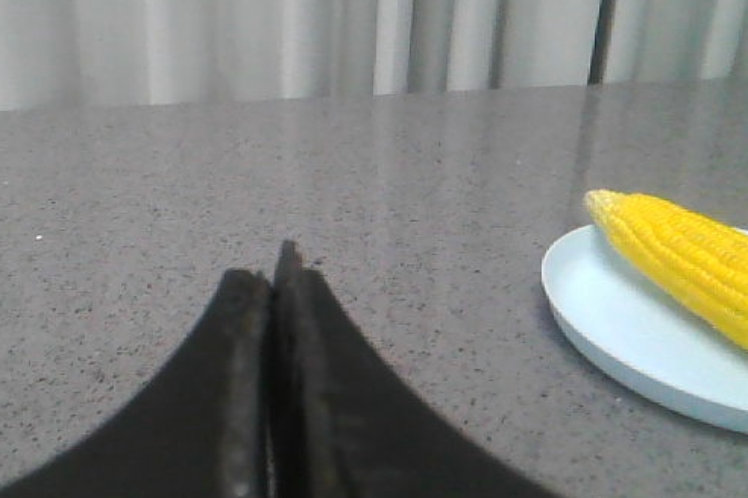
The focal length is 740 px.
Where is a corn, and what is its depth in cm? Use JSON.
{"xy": [697, 258], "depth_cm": 38.7}
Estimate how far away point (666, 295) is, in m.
0.427
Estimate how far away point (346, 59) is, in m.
0.804
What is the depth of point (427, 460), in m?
0.068
